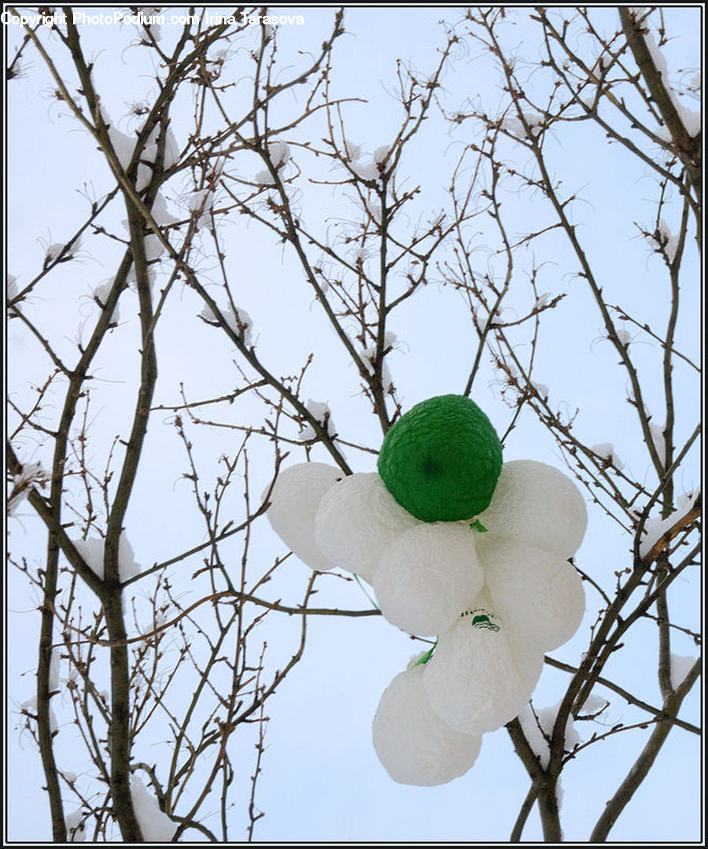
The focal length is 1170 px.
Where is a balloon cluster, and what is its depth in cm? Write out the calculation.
Position in the image: (448, 575)
Endpoints: (414, 408), (471, 765)
Size in the image = √((471 - 414)² + (765 - 408)²) = 362 px
Physical size ≈ 57.5 cm
Distance from the camera = focal length · physical size / size in the image = 1170 · 57.5 / 362 = 185.8 cm
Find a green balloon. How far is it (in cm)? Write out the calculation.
Position in the image: (441, 459)
Endpoints: (426, 520), (459, 395)
Size in the image = √((459 - 426)² + (520 - 395)²) = 129 px
Physical size ≈ 20.4 cm
Distance from the camera = focal length · physical size / size in the image = 1170 · 20.4 / 129 = 185.0 cm
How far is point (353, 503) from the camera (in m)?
1.873
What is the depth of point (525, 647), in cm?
187.4
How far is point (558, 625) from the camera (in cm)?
184.8
